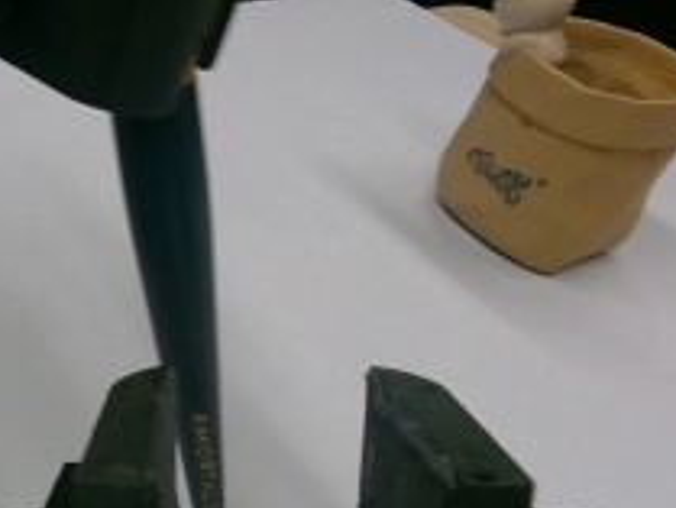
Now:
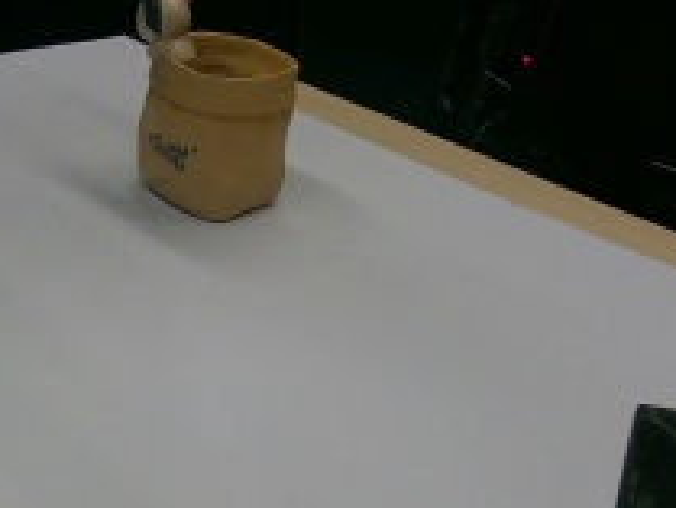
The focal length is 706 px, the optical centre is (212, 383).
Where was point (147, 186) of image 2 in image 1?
[446, 208]
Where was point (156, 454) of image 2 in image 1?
out of view
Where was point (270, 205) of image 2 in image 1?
[605, 255]
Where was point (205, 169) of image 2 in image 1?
[549, 209]
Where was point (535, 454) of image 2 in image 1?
out of view
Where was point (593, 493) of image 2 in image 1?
out of view
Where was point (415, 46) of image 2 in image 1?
[662, 0]
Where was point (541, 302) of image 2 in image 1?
out of view
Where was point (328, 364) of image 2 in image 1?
out of view
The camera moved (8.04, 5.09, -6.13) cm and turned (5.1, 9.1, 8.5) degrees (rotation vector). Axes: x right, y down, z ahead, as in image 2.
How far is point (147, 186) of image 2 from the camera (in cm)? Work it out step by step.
Match in image 1: (446, 208)
Lens distortion: small
Corrected for the turn = (446, 208) rotated by (-5.1, -9.1, -8.5) degrees = (302, 256)
Parallax in x = 302 - 147 = 155 px
Pixels from centre = 302 - 212 = 90 px
Depth = (focal length * move right - pixels from centre * move ahead) / parallax = (706 * 8.04 - 90 * (-6.13)) / 155 = (5676.24 - (-551.7)) / 155 = 6227.94 / 155 = 40.2 cm
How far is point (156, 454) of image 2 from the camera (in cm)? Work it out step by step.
Match in image 1: out of view, so can't triangulate
Estimated depth: about 24.7 cm
